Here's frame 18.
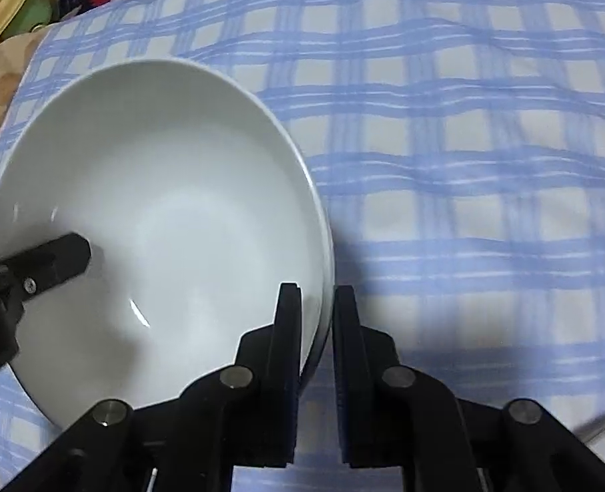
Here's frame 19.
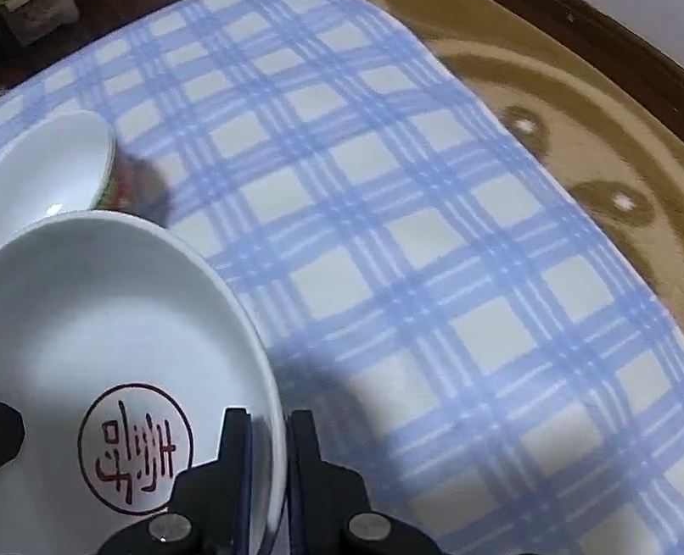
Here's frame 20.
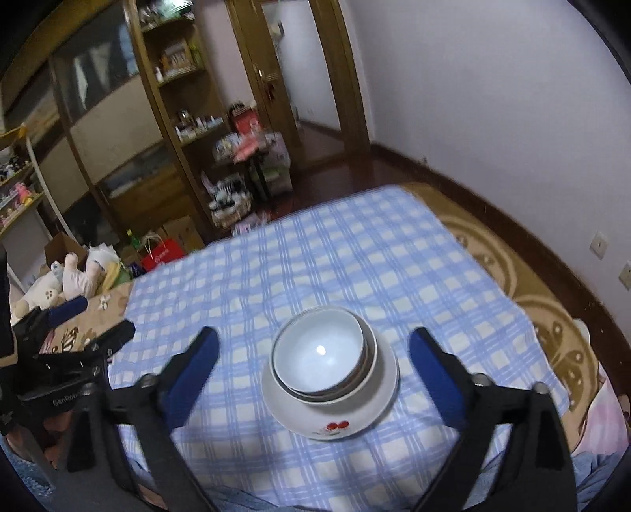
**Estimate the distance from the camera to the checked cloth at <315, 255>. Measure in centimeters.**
52.8

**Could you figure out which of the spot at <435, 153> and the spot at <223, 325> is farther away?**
spot at <435, 153>

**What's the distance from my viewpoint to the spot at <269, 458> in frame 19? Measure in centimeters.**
10.5

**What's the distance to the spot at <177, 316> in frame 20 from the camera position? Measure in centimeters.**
50.0

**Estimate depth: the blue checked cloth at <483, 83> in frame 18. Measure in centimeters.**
23.2

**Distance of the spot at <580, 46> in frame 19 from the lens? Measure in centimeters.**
102.7

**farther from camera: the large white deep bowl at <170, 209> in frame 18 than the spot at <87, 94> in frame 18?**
Yes.

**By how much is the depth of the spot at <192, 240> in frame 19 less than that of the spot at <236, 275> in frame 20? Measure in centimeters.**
28.7

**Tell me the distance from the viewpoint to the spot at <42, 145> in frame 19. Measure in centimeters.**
25.9

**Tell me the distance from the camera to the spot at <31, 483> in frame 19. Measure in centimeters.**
13.5

